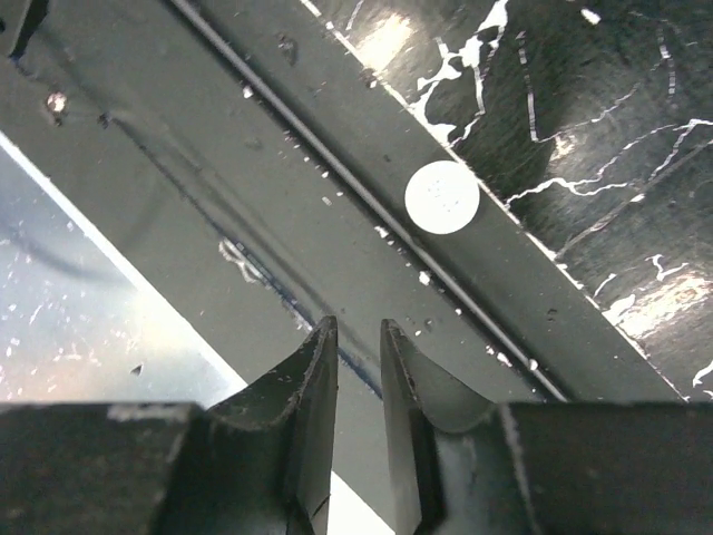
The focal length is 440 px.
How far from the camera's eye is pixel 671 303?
167 mm

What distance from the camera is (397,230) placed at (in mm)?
196

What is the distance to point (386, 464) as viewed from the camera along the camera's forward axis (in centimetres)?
23.0

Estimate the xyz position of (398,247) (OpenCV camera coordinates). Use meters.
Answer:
(0.017, -0.011, 0.194)

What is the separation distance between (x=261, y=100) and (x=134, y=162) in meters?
0.077

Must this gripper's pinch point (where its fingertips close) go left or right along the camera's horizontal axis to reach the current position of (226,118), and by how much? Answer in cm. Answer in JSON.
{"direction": "left", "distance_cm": 6.0}

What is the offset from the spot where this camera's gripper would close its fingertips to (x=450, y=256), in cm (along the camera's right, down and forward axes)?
(4.2, -2.6, 4.4)

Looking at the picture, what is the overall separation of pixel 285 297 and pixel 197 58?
116mm

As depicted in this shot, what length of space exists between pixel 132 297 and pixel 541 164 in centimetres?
22.5

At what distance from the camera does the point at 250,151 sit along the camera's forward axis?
201mm

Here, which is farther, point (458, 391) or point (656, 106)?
point (656, 106)

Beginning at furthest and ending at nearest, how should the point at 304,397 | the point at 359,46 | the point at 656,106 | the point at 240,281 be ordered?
the point at 240,281
the point at 359,46
the point at 656,106
the point at 304,397

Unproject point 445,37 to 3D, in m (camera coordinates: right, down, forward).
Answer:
(0.032, -0.088, 0.162)

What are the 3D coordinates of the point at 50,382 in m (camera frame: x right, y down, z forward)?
(-0.215, 0.077, 0.299)

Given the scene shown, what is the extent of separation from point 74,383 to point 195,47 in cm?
23.4

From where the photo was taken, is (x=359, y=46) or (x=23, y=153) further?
(x=23, y=153)

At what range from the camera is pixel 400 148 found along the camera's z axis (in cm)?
18.4

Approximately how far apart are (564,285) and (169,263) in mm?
194

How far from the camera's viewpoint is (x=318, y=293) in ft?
0.696

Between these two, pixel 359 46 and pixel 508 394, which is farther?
pixel 508 394

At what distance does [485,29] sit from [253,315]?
165mm

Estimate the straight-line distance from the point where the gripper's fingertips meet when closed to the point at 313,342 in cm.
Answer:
3.1

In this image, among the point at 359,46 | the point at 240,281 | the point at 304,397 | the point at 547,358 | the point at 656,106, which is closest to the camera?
the point at 304,397

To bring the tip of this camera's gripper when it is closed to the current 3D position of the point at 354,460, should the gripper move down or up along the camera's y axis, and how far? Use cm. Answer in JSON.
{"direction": "down", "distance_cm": 8.3}

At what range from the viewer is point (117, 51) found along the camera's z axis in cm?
20.4

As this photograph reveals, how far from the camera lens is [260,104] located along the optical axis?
0.193 metres

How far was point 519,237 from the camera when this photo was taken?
180mm
